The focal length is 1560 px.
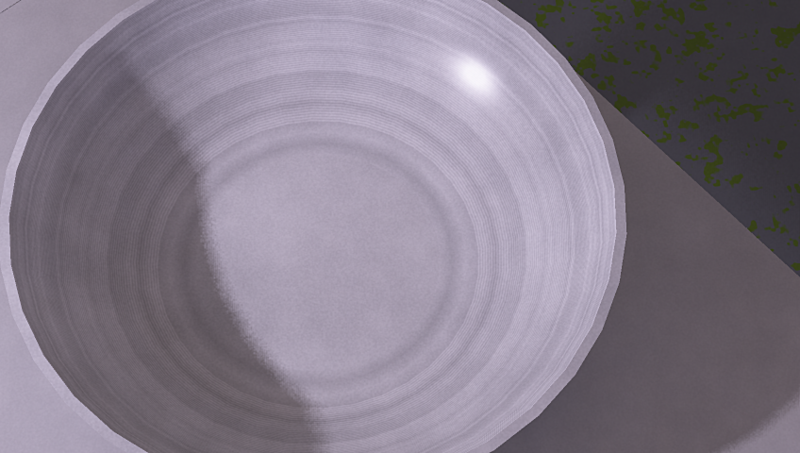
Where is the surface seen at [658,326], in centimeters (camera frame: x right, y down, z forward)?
(8.0, 3.1, 48.5)

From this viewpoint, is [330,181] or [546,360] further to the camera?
[330,181]

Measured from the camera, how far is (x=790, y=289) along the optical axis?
1.612 feet

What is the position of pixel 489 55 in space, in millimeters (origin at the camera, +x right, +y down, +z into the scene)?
(28, -55, 497)

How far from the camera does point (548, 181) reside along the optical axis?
48.5cm

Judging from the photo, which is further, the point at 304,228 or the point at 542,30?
the point at 542,30

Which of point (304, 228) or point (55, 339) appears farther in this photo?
point (304, 228)

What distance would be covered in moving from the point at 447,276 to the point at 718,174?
65.5 centimetres

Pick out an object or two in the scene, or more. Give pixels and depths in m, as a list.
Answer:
- bowl (312,226): 0.496 m

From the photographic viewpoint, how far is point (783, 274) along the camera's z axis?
1.620 ft

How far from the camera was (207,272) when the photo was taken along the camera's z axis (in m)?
0.49

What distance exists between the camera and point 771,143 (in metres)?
1.12

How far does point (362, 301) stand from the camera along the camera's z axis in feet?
1.59

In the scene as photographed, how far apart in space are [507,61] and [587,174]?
48mm

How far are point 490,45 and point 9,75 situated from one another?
0.16 meters

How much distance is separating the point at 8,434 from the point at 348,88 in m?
0.15

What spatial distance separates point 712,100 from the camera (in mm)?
1135

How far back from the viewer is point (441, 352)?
18.71 inches
